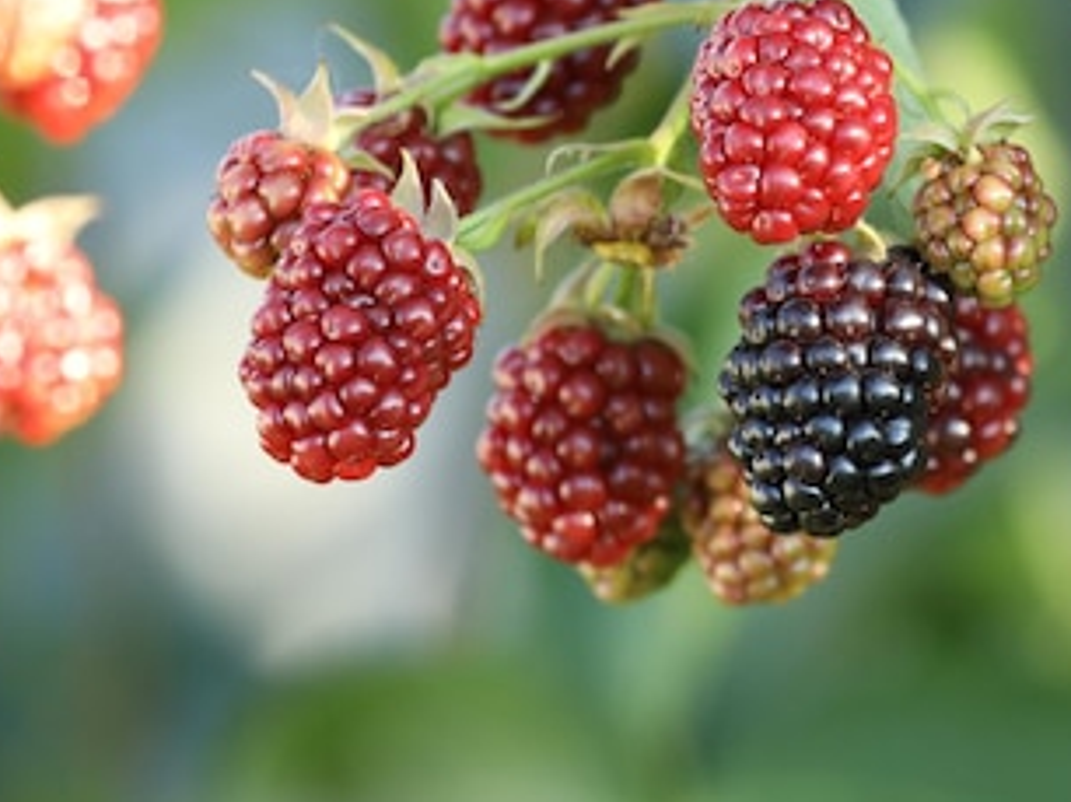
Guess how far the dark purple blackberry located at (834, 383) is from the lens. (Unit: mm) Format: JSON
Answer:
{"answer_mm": 395}
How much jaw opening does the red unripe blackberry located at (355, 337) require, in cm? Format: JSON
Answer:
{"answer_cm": 2}
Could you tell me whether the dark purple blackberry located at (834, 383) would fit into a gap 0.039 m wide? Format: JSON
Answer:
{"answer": true}
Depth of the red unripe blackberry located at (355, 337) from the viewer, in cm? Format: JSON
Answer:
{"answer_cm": 40}
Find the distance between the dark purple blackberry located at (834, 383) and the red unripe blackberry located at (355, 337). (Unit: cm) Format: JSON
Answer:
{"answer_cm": 4}
